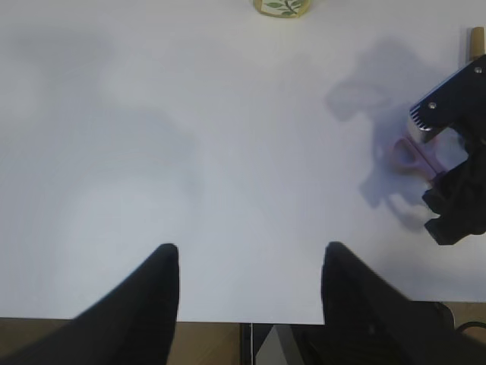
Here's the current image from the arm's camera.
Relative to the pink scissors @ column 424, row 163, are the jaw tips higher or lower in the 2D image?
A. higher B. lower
B. lower
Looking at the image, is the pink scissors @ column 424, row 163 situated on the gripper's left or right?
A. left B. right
B. right
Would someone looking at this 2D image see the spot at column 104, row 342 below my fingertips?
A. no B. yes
B. yes
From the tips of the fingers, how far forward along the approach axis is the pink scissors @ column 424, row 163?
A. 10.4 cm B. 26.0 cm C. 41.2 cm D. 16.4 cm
B. 26.0 cm
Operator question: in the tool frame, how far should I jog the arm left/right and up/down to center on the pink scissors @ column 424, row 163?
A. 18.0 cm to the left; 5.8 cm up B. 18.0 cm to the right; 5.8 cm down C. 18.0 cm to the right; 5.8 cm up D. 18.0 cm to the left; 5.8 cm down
B. 18.0 cm to the right; 5.8 cm down
